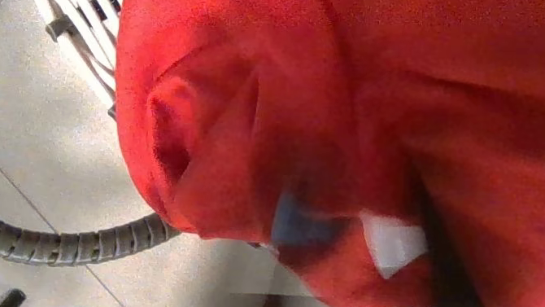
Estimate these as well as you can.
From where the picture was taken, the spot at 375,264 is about 13 centimetres away.
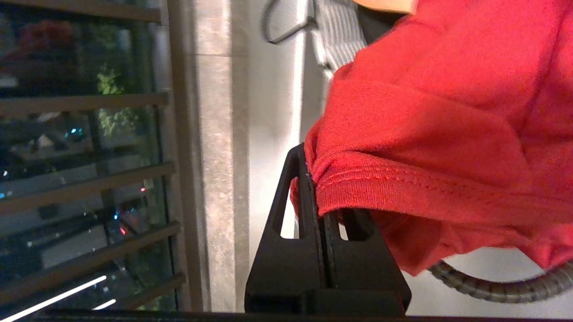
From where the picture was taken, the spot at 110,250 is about 50 centimetres away.
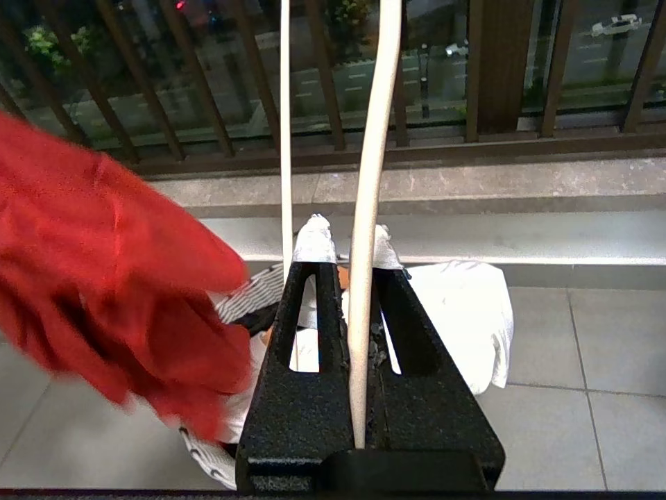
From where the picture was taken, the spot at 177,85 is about 91 centimetres away.
